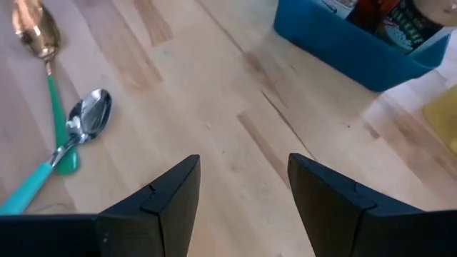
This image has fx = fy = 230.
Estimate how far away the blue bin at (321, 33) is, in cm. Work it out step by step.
Real size ≈ 17.6 cm
Edge pixels: (274, 27), (432, 69)
Apparent size = √((432 - 274)² + (69 - 27)²) = 163 px
Distance from the camera = focal length · real size / apparent size = 230 · 17.6 / 163 = 24.8 cm
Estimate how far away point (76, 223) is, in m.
0.034
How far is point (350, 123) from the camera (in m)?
0.273
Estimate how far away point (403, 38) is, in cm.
24.5
